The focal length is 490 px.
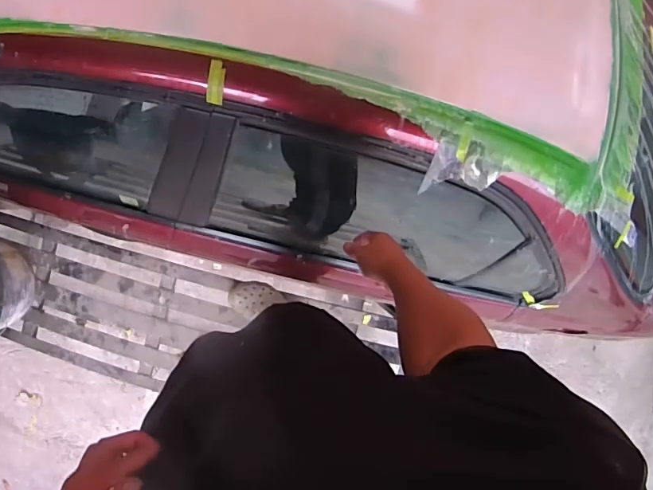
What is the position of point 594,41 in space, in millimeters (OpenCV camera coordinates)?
(601, -388, 865)

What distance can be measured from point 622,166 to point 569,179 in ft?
0.719

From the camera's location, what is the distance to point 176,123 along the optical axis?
81.3cm

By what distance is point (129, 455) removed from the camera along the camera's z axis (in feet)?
1.124

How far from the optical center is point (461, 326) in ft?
1.405

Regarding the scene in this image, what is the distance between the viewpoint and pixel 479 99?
2.657 feet

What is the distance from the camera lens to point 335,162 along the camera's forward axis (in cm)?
113.8

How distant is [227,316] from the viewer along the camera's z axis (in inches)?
54.38

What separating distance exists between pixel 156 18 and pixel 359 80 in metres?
0.349

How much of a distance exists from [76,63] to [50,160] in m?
0.808

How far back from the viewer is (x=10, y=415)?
207.0 cm

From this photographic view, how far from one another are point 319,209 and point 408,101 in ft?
1.806

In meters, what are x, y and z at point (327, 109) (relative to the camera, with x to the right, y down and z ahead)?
(0.007, -0.213, 0.768)

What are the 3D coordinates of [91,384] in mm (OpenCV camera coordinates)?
(-1082, 697, 2095)

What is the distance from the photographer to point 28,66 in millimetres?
728

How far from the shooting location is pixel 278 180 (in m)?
4.018
